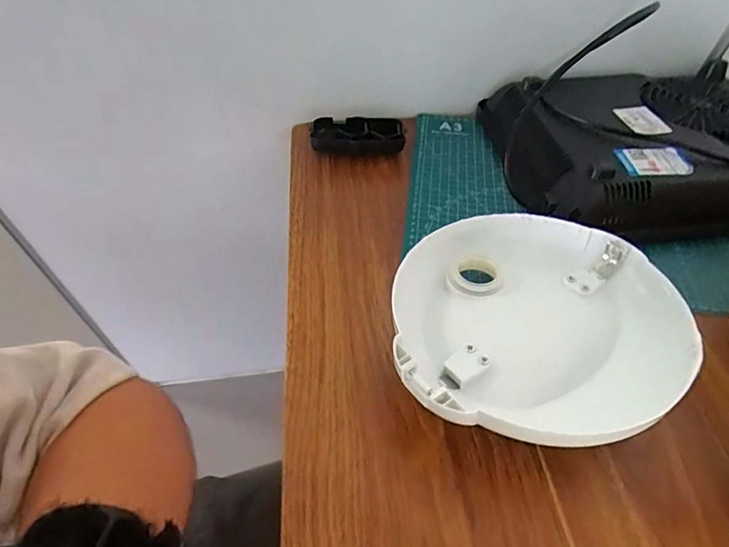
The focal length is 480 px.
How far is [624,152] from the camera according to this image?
0.479 meters

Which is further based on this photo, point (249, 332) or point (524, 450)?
point (249, 332)

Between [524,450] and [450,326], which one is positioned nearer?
[524,450]

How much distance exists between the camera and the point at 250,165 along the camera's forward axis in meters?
0.638

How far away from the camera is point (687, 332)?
324 mm

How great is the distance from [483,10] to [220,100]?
28.0cm

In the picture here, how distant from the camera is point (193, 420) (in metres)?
1.143

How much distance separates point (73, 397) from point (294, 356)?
0.554 feet

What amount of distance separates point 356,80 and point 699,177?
1.144 ft

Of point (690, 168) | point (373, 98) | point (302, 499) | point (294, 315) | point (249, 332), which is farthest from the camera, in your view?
point (249, 332)

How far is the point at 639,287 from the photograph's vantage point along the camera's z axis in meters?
0.367

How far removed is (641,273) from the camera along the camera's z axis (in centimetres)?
37.4

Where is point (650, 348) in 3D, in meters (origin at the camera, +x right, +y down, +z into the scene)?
(0.197, 0.052, 0.329)

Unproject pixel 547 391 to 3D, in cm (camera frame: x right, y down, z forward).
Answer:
(12.7, 8.2, 33.1)

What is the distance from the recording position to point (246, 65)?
15.82 inches

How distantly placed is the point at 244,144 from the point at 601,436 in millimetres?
486

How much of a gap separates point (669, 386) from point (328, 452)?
0.728 ft

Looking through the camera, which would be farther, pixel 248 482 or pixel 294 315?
pixel 248 482

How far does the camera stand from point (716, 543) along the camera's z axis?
293 millimetres

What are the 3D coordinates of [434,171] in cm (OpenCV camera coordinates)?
(7.8, -11.4, 53.7)

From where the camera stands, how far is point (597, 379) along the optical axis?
330 millimetres

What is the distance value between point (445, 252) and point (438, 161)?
18.7 cm

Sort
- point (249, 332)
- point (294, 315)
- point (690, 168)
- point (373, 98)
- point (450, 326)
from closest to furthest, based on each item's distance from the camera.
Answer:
point (450, 326) < point (294, 315) < point (690, 168) < point (373, 98) < point (249, 332)
